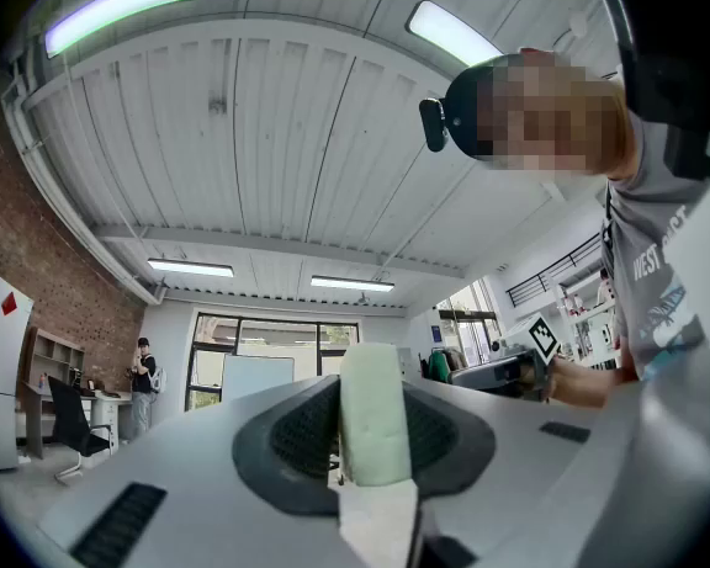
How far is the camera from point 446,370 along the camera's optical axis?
359.5cm

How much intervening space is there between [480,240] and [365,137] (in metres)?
2.162

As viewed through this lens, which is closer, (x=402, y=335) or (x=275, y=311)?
(x=275, y=311)

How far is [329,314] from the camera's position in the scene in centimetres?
416.0

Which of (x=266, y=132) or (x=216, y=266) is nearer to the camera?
(x=266, y=132)

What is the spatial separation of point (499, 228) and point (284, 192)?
2.744 metres

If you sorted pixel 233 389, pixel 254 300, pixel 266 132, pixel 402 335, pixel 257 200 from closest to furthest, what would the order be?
pixel 266 132 < pixel 257 200 < pixel 233 389 < pixel 254 300 < pixel 402 335

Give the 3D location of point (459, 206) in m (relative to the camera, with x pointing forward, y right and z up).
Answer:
(1.842, 1.165, 0.873)

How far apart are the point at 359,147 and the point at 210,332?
4.166m

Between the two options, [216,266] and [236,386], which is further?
[236,386]

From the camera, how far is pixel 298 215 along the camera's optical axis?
186.5 centimetres

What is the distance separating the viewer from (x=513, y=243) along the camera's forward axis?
85.06 inches

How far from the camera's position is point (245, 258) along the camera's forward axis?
2.394 metres

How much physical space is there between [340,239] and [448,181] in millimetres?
1355

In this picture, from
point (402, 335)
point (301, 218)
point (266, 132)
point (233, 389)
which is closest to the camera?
point (266, 132)

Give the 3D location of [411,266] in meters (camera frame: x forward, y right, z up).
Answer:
(2.631, 0.814, 0.252)

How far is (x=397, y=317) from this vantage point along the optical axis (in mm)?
4555

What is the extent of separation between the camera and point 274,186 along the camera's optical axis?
1.527 m

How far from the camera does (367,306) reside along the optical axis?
431.4cm

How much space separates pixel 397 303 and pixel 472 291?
4.176 meters

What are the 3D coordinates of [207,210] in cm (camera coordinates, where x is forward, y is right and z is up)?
(160.6, -156.8, 79.3)

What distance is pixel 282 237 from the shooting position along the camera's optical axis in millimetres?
2123

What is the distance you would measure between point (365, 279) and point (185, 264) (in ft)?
8.602
